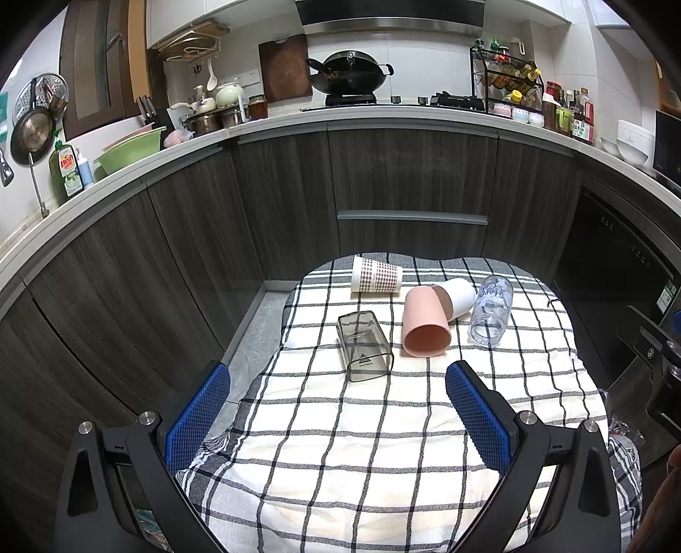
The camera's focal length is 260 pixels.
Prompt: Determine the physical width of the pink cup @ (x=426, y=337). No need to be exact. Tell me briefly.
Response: The width of the pink cup @ (x=426, y=337) is 0.07 m.

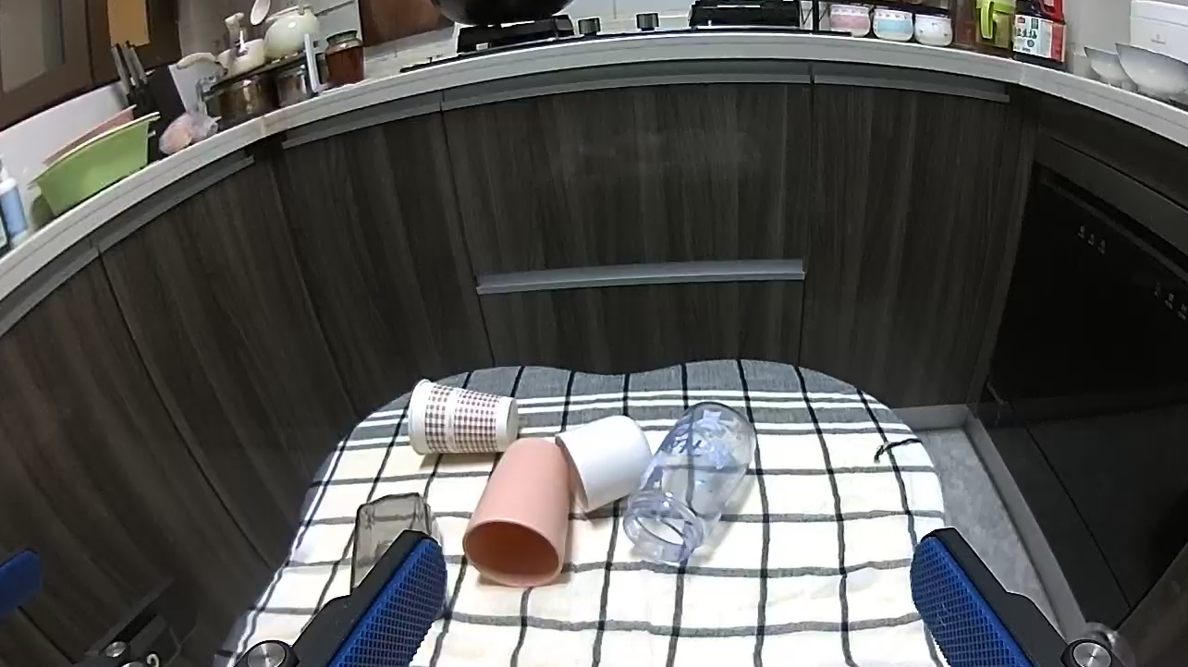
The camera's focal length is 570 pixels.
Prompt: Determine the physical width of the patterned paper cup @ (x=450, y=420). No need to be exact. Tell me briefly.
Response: The width of the patterned paper cup @ (x=450, y=420) is 0.06 m.

